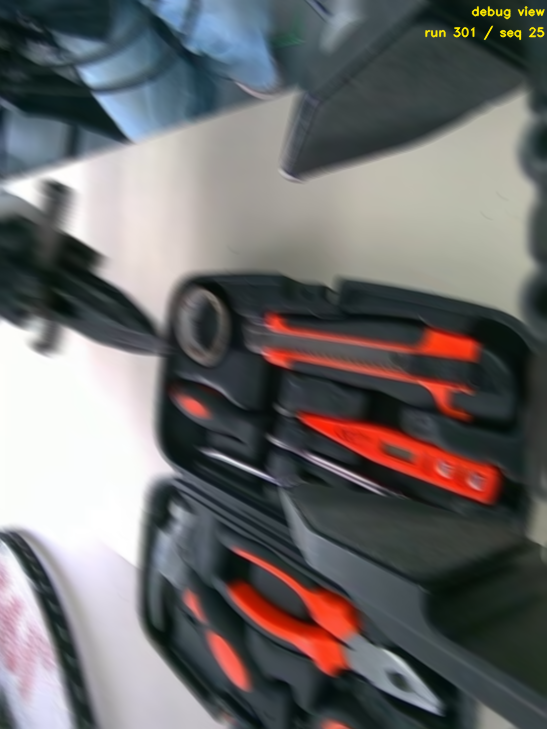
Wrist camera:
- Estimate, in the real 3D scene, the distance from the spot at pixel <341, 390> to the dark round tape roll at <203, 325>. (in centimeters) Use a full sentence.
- A straight line from the spot at pixel <341, 390> to the dark round tape roll at <203, 325> would be 12.4 centimetres long.
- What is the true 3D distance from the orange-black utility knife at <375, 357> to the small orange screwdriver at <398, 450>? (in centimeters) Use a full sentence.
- The distance of the orange-black utility knife at <375, 357> from the small orange screwdriver at <398, 450> is about 4.6 centimetres.
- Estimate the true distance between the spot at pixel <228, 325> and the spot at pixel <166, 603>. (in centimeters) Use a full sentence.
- The direct distance between the spot at pixel <228, 325> and the spot at pixel <166, 603> works out to 22.4 centimetres.
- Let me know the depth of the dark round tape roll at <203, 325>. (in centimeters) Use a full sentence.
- The dark round tape roll at <203, 325> lies at roughly 31.8 centimetres from the camera.
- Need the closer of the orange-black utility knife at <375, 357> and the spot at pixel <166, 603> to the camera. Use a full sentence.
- Of the two, the orange-black utility knife at <375, 357> and the spot at pixel <166, 603>, the one nearest the camera is the orange-black utility knife at <375, 357>.
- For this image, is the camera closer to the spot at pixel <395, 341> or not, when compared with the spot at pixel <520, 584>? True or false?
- False.
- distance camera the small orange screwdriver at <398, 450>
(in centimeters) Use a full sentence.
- The distance from the camera to the small orange screwdriver at <398, 450> is 21.8 centimetres.
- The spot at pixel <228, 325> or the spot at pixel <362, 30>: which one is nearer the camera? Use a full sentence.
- Of the spot at pixel <228, 325> and the spot at pixel <362, 30>, the camera is closer to the spot at pixel <362, 30>.
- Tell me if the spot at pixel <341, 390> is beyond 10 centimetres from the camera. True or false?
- True.
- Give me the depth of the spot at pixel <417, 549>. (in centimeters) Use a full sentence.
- The estimated depth of the spot at pixel <417, 549> from the camera is 6.6 centimetres.
